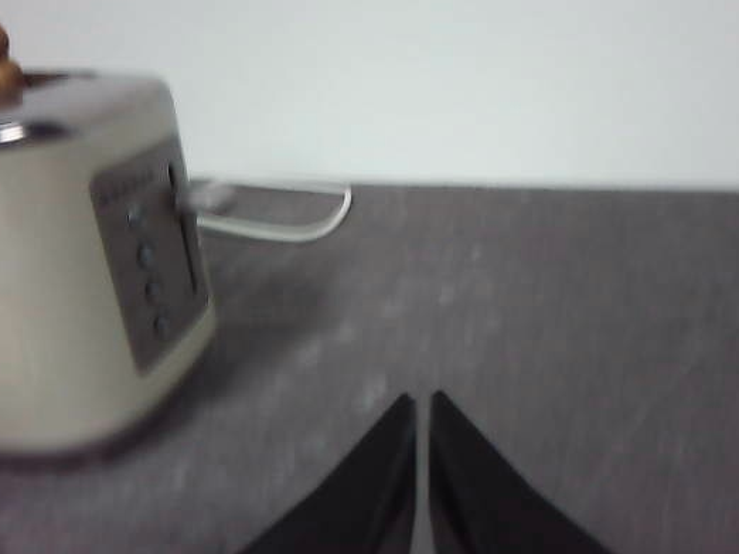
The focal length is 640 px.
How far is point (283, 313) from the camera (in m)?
0.473
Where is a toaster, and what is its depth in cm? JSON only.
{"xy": [85, 306], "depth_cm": 29.2}
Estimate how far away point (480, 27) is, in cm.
65.7
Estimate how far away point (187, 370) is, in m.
0.370
